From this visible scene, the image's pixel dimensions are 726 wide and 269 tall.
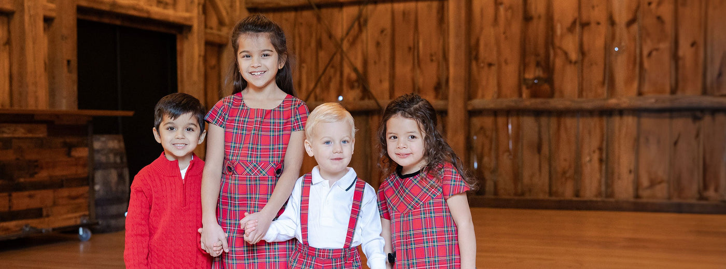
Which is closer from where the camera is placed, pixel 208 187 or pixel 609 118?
pixel 208 187

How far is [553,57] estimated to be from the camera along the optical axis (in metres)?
6.06

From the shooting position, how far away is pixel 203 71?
6777 mm

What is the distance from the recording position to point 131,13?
5770 millimetres

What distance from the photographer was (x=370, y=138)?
272 inches

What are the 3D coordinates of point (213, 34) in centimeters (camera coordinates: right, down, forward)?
(-177, -118, 702)

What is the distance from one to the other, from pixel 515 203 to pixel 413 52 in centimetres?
200

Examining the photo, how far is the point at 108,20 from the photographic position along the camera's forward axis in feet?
18.5

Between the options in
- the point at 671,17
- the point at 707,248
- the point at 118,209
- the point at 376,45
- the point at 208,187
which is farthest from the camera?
the point at 376,45

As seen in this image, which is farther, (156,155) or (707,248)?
(156,155)

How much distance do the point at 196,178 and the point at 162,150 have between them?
4.89 meters

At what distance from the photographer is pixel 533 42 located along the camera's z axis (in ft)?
20.1

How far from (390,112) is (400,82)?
4.85 meters

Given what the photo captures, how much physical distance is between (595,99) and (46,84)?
503 cm

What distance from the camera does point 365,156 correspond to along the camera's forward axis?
274 inches

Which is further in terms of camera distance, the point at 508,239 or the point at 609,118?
the point at 609,118

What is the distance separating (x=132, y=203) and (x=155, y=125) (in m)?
0.27

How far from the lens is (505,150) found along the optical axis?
6.27 meters

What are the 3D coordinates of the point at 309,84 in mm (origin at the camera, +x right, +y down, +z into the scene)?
(-638, -604, 7105)

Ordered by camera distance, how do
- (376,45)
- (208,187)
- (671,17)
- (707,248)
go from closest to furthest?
(208,187) → (707,248) → (671,17) → (376,45)

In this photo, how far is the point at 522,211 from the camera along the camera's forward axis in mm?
5930

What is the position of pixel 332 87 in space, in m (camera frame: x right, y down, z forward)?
(-0.36, -0.55, 7.01)

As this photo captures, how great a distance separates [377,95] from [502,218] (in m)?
2.19
